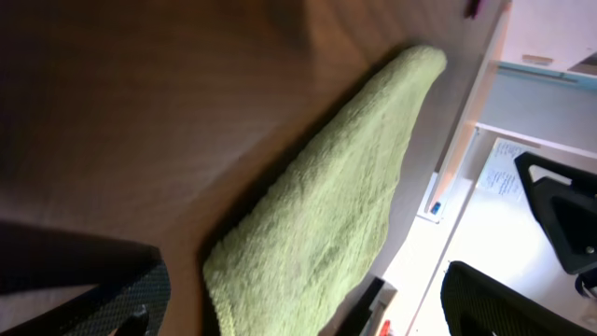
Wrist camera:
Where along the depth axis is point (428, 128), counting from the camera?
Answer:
48.2 cm
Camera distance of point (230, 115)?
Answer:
9.8 cm
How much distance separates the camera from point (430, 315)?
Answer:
334.2 cm
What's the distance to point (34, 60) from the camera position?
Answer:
5.2 cm
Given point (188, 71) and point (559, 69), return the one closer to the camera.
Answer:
point (188, 71)
